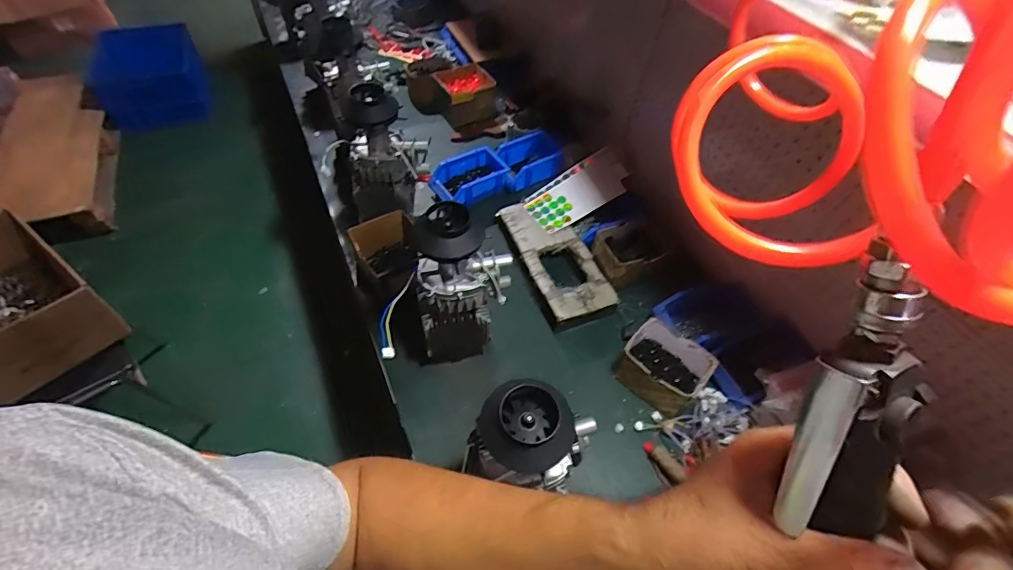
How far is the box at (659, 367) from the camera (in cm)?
87.8
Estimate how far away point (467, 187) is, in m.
1.16
